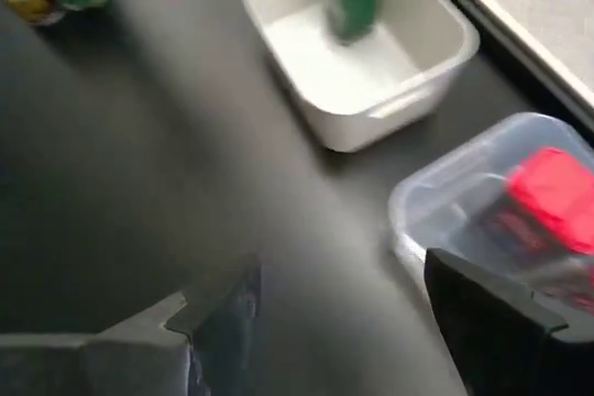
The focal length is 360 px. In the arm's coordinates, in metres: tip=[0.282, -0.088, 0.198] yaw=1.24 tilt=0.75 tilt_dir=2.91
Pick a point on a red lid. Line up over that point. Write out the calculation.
Red lid: pixel (580, 209)
Where the gripper would land: (349, 315)
Error right in the picture ≈ 0.146 m
Error up in the picture ≈ 0.055 m
Picture right, in the arm's axes = (cos(yaw), sin(yaw)) = (cos(1.24), sin(1.24)) = (0.325, 0.946)
Picture up, in the arm's axes = (-sin(yaw), cos(yaw)) = (-0.946, 0.325)
Move = error right * picture right + error up * picture up = 0.146 * (0.325, 0.946) + 0.055 * (-0.946, 0.325) = (-0.005, 0.156) m
New position = tip + move = (0.282, -0.088) + (-0.005, 0.156) = (0.277, 0.068) m
Length of the move = sqrt((-0.005)^2 + 0.156^2) = 0.156 m
Lined up to begin with (within 0.02 m)? 0.156 >= 0.02, so no
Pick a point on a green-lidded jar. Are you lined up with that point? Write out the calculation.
Green-lidded jar: pixel (358, 20)
Where the gripper would land: (349, 315)
Error right in the picture ≈ 0.018 m
Error up in the picture ≈ 0.271 m
Picture right, in the arm's axes = (cos(yaw), sin(yaw)) = (cos(1.24), sin(1.24)) = (0.325, 0.946)
Picture up, in the arm's axes = (-sin(yaw), cos(yaw)) = (-0.946, 0.325)
Move = error right * picture right + error up * picture up = 0.018 * (0.325, 0.946) + 0.271 * (-0.946, 0.325) = (-0.251, 0.105) m
New position = tip + move = (0.282, -0.088) + (-0.251, 0.105) = (0.031, 0.017) m
Length of the move = sqrt((-0.251)^2 + 0.105^2) = 0.272 m
Lined up (within 0.02 m)? 0.272 >= 0.02, so no
